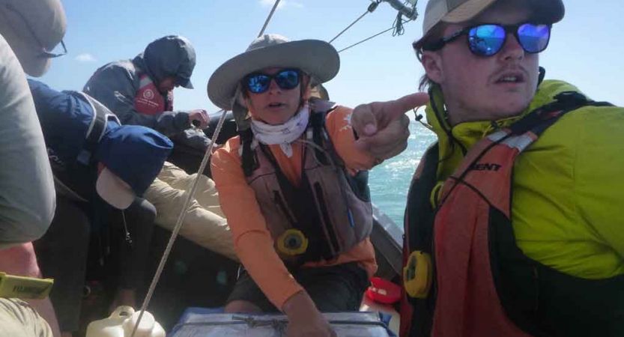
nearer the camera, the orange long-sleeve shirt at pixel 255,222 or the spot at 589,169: the spot at 589,169
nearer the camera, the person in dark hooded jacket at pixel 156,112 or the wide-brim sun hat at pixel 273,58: the wide-brim sun hat
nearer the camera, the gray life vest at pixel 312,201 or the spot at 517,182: the spot at 517,182
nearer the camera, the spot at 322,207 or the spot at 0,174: the spot at 0,174
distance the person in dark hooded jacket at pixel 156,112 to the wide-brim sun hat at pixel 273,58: 162 centimetres
